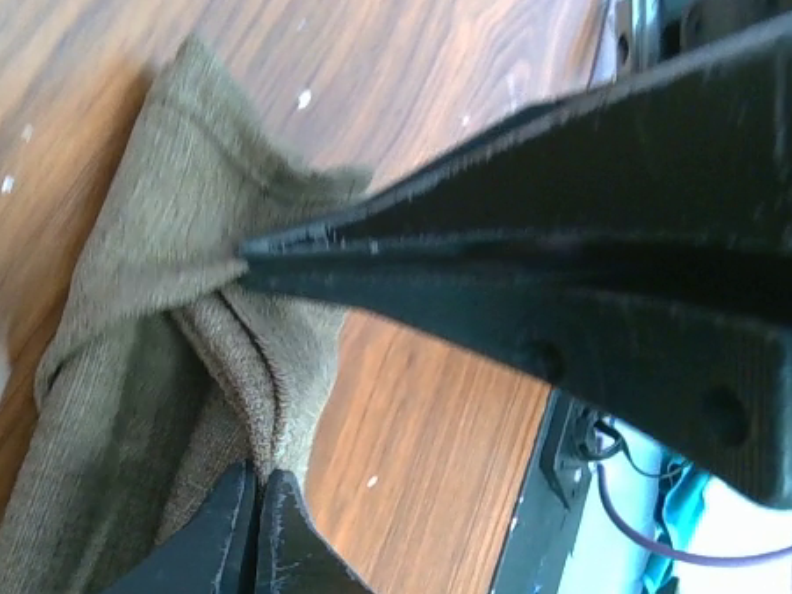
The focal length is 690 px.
(1) Sideways distance, fingertips to the cloth near (x=176, y=375), in inches? Use signs: + is right.
Solution: -0.8
(2) How far is it, along the gripper's heading, from the fingertips to the cloth near (x=176, y=375), in inches?
Solution: 1.1
